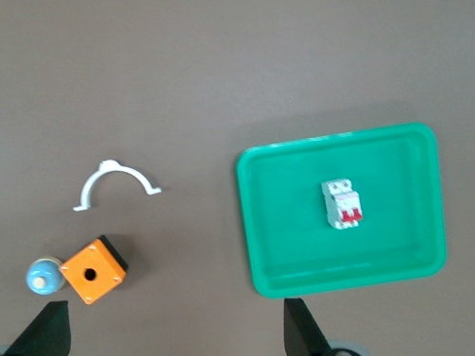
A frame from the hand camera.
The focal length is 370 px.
Q1. Can I get the width of the green tray near (x=299, y=256)? (in cm) Return JSON.
A1. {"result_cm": 33}

